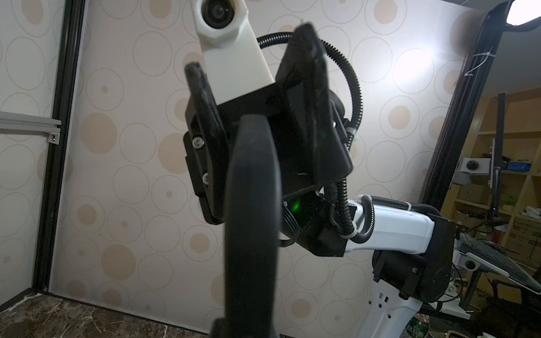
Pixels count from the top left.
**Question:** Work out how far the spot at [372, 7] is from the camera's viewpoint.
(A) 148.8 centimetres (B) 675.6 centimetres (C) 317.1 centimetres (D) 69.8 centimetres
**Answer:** D

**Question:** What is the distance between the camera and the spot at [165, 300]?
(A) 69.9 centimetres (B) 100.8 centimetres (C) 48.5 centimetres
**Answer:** A

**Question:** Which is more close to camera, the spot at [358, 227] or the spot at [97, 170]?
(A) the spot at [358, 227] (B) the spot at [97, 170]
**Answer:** A

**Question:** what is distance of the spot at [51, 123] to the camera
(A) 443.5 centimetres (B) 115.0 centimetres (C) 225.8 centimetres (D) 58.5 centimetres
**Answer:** D

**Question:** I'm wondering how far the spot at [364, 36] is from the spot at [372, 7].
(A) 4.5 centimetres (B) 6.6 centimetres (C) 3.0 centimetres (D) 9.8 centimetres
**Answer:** B

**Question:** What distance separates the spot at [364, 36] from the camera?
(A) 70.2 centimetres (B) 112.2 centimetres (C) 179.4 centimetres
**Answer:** A

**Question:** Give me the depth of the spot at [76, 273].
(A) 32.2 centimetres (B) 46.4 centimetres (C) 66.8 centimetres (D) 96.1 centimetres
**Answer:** C

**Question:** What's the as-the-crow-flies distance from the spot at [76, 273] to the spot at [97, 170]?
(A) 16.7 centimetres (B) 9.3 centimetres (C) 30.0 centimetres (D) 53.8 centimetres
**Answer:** C

